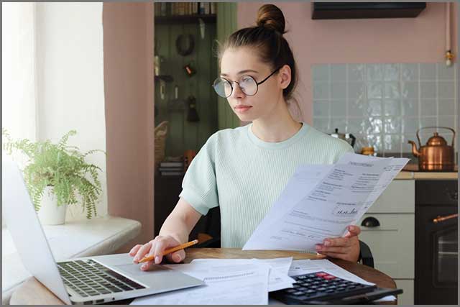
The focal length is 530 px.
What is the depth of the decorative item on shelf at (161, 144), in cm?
393.2
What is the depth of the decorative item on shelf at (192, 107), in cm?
460.5
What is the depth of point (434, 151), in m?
3.357
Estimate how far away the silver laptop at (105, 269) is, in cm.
92.7
